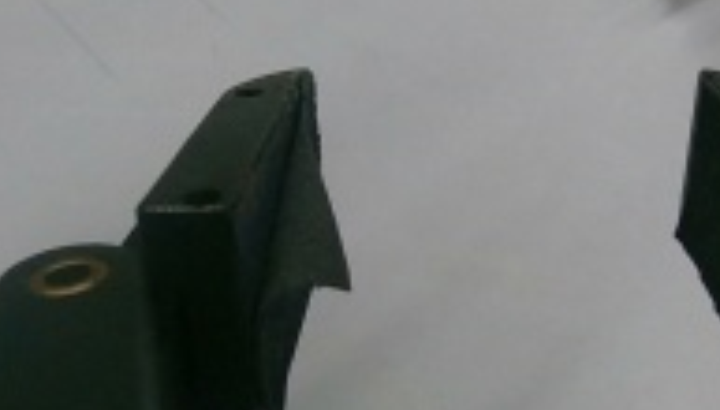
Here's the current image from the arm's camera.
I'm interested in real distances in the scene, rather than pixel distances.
What is the Euclidean distance between point x=110, y=132 and point x=360, y=27? Reply in plain English.
=> Around 6.8 cm, point to point.
Work out which of point x=609, y=98 and point x=684, y=393 is closer to the camera. Reply in plain English.
=> Point x=684, y=393, it seems.
Distance of point x=110, y=132 from the lens? Reply in plain English.
=> That's 19.2 cm.
Could you tell me how far apart point x=684, y=393 and point x=710, y=109 really are? Reply in plain English.
=> Somewhere around 10.2 cm.
Work out how far point x=710, y=109 is from the camera's viewpoint. Reply in plain English.
=> About 9.8 cm from the camera.
Please compare point x=542, y=307 and point x=360, y=27 and say which is nearer to the camera. Reply in plain English.
=> Point x=542, y=307 is the nearer one.
depth from camera for point x=54, y=102
Reply in plain English.
=> That's 19.4 cm.
